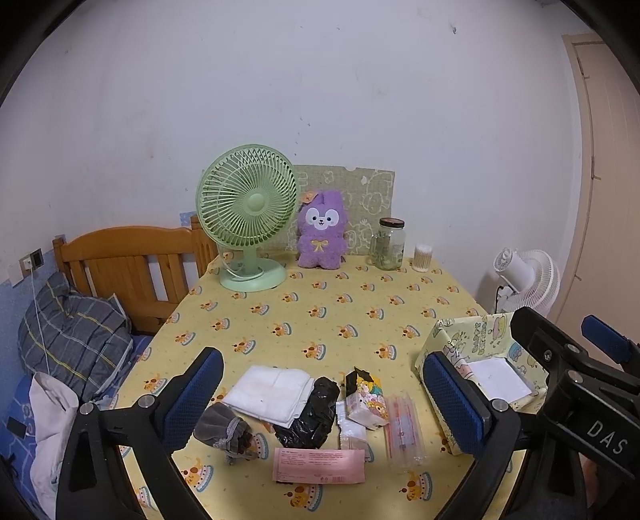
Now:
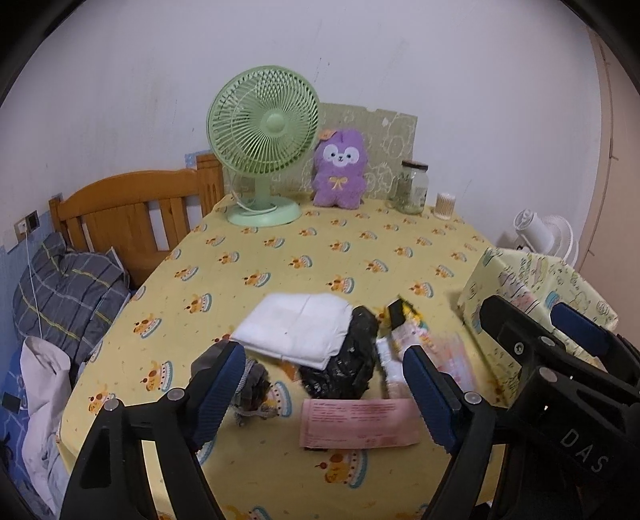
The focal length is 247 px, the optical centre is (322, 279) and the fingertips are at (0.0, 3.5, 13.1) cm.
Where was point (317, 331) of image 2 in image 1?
[284, 399]
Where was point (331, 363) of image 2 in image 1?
[295, 423]
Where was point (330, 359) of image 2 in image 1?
[294, 420]
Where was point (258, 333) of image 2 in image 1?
[242, 399]
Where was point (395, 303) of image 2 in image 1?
[351, 374]
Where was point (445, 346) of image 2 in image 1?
[395, 406]
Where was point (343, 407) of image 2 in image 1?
[303, 454]
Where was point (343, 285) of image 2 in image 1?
[316, 352]
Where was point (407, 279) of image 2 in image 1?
[374, 343]
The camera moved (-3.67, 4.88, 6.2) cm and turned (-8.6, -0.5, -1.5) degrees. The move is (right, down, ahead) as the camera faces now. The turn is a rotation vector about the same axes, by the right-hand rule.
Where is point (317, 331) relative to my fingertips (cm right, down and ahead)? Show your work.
In image 1: (284, 399)
Lens distortion: too large to triangulate
Estimated depth ≈ 19.1 cm
Right of the camera = (x − centre x) × depth / focal length = (317 − 322) × 19.1 / 247 = -0.4 cm
Down from the camera = (y − centre y) × depth / focal length = (331 − 279) × 19.1 / 247 = 4.0 cm
Offset = (right, down, depth) − fingertips = (-0.4, 4.0, 19.1) − (0.0, 3.5, 13.1) = (-0.4, 0.5, 6.0) cm
Would the fingertips close on that exact spot? no
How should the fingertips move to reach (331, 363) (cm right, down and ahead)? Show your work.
In image 1: (295, 423)
Lens distortion: too large to triangulate
Estimated depth ≈ 18.4 cm
Right of the camera ≈ 0.7 cm
Down from the camera ≈ 6.5 cm
Offset = (right, down, depth) − fingertips = (0.7, 6.5, 18.4) − (0.0, 3.5, 13.1) = (0.7, 3.0, 5.3) cm
Would the fingertips close on that exact spot? no
